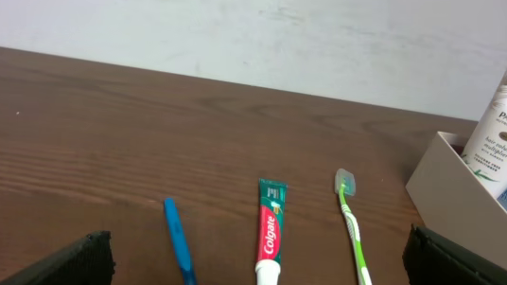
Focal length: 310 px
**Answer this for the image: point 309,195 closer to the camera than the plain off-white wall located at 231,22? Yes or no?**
yes

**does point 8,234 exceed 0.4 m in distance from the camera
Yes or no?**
no

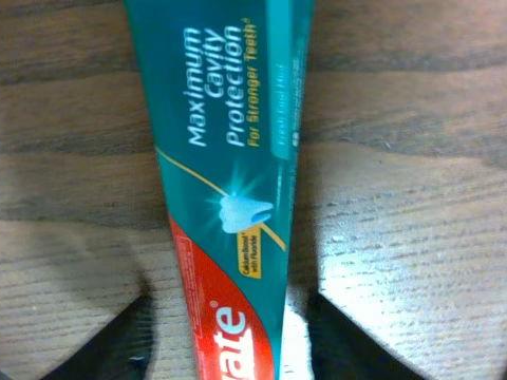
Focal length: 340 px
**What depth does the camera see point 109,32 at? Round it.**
0.06 m

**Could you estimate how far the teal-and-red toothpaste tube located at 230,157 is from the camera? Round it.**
0.06 m

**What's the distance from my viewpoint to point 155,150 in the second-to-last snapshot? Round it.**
0.39 m

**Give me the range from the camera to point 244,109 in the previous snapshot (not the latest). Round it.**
0.53 m

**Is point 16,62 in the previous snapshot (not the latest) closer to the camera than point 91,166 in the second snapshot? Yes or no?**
no

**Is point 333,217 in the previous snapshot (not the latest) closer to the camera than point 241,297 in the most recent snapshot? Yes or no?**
no

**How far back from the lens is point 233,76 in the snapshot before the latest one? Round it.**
0.60 m

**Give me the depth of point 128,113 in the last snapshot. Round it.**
0.07 m

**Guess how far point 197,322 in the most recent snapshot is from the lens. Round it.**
0.07 m

